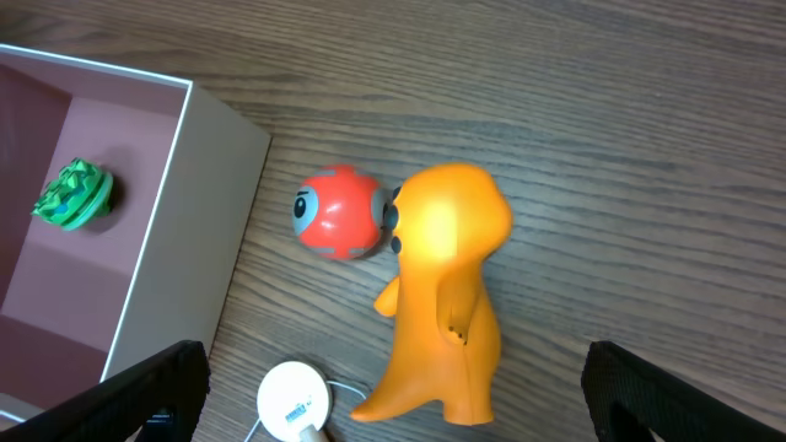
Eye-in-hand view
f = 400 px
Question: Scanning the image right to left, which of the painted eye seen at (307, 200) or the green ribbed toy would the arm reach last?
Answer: the green ribbed toy

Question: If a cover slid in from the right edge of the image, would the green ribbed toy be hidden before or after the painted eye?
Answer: after

